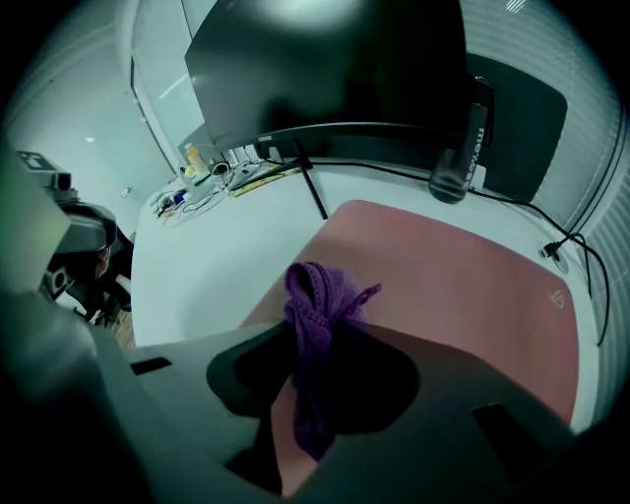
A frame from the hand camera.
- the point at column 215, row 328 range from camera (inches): 5.5
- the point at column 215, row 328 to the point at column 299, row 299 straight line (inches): 5.1
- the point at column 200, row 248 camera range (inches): 9.6
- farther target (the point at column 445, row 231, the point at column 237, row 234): point at column 237, row 234
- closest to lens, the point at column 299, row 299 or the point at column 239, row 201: point at column 299, row 299
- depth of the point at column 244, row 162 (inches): 18.2
